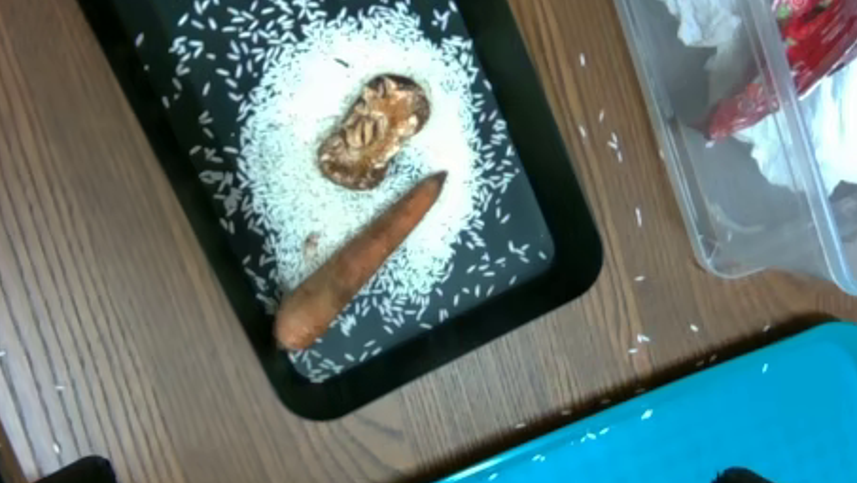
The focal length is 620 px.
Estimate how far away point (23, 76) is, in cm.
30.2
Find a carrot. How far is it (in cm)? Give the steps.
Pixel: (324, 294)
Opposite edges: (278, 342), (445, 175)
Size in pixels = sqrt((445 - 278)^2 + (342 - 175)^2) = 236 px
Physical size ≈ 12.5 cm
Distance = focal length * physical size / size in pixels = 620 * 12.5 / 236 = 32.8 cm
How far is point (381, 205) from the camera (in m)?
0.337
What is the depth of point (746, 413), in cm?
39.9
